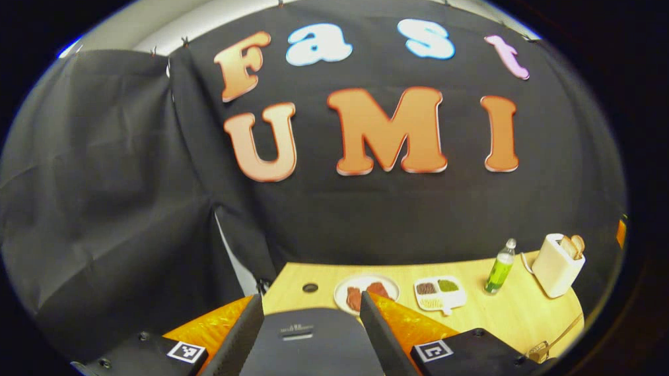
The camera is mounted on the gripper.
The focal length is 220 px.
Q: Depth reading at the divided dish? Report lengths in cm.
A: around 52.4 cm
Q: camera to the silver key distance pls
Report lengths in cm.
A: I don't see any silver key in this image.
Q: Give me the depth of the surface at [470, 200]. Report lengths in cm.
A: around 62.6 cm
